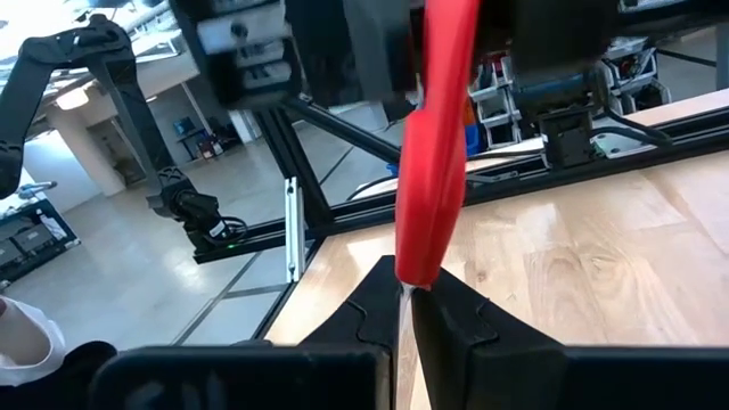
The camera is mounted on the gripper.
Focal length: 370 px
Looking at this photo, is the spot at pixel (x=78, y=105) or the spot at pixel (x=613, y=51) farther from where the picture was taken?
the spot at pixel (x=78, y=105)
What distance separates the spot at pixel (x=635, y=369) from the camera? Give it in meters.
approx. 0.03 metres
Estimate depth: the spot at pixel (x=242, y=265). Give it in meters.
approx. 2.74 metres
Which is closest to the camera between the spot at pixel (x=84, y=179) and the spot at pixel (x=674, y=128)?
the spot at pixel (x=674, y=128)
